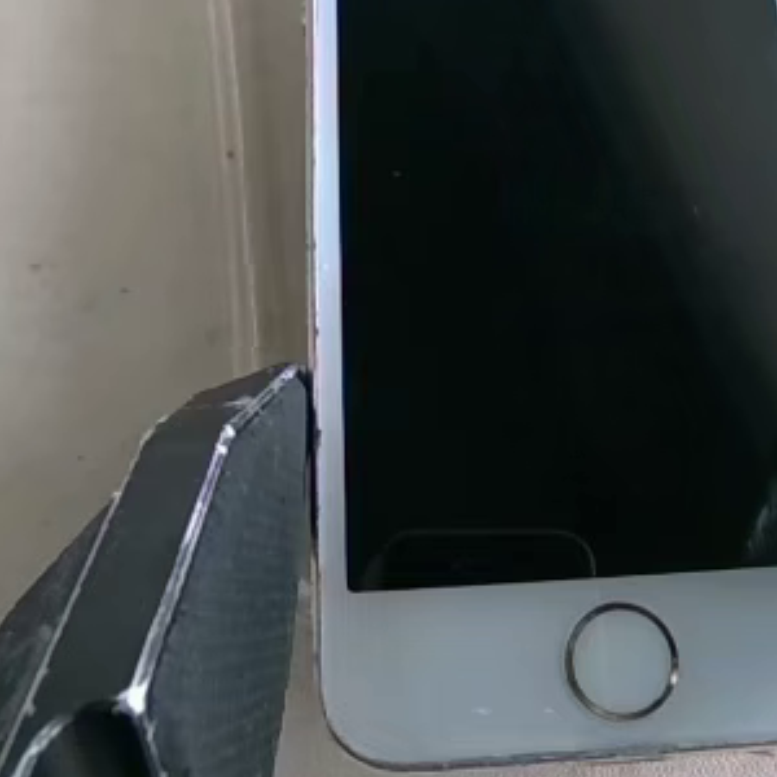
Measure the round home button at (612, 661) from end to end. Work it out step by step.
True size ≈ 1.0 cm
Edges: (565, 661), (677, 661)
Size in the image = 677 - 565 = 112 px
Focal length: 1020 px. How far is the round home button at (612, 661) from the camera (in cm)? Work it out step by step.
Depth = focal length · true size / size in the image = 1020 · 1.0 / 112 = 9.1 cm
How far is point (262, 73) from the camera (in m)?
0.127
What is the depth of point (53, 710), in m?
0.058
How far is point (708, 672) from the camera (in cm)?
9.2
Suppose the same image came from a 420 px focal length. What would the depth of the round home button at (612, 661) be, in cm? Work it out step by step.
Depth = focal length · true size / size in the image = 420 · 1.0 / 112 = 3.8 cm
